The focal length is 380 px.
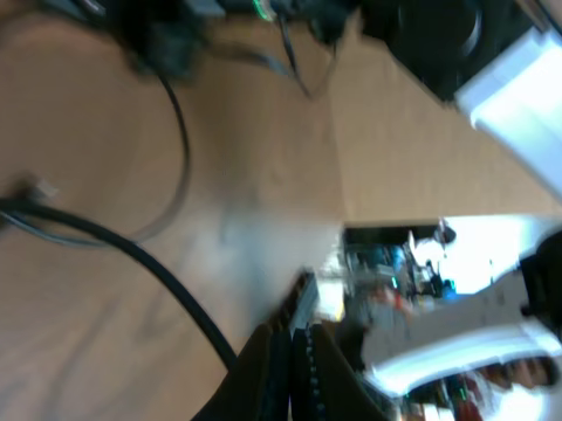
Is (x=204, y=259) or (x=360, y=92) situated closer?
(x=204, y=259)

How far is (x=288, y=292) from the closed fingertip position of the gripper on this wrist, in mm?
534

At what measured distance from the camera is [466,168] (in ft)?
2.834

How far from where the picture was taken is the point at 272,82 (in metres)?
0.585

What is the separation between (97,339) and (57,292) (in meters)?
0.050

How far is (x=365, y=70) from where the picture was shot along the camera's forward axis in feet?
2.792

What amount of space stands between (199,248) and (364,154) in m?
0.635

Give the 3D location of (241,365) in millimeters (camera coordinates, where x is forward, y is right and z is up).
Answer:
(70, -7, -29)

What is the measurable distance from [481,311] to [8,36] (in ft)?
1.347

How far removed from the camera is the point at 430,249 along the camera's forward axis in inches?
113.25

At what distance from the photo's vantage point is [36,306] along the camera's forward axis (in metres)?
0.238

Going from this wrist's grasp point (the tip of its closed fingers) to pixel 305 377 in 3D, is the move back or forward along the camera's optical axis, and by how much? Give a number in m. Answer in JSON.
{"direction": "back", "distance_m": 0.021}

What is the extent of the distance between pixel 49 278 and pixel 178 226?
0.134 metres

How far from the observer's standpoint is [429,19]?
184mm

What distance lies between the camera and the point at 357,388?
0.064m

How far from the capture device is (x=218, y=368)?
0.422m

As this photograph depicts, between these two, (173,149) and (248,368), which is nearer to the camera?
(248,368)

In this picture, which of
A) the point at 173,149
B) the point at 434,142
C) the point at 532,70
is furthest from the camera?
the point at 434,142

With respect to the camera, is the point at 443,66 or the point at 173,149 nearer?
the point at 443,66

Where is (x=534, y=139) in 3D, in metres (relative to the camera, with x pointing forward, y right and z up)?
(0.216, 0.148, 0.041)

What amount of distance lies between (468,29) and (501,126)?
63mm

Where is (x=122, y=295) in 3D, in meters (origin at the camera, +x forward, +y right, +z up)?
(0.301, -0.124, -0.067)

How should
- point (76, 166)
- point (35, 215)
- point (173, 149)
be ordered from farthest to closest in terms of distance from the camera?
point (173, 149), point (76, 166), point (35, 215)

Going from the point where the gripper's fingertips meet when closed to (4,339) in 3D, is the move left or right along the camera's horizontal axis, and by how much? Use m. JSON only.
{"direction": "left", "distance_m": 0.160}

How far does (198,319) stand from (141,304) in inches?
3.35

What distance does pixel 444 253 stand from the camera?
2.840 metres

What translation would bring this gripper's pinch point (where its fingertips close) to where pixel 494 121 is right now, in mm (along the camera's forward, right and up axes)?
(119, 121, 85)
